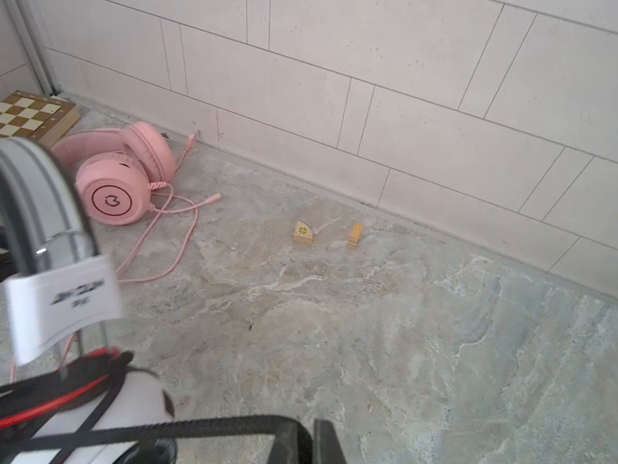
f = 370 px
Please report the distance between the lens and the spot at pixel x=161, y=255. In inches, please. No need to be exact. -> Approximately 22 in.
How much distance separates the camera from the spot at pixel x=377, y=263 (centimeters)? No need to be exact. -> Estimated at 59 cm.
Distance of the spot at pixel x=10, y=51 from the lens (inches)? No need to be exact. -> Roughly 28 in from the viewpoint.
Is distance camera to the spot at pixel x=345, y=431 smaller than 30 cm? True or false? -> false
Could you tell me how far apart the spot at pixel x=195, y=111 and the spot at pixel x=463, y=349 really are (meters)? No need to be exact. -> The distance is about 0.60 m.
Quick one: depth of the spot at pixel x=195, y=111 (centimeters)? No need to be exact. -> Roughly 71 cm from the viewpoint.
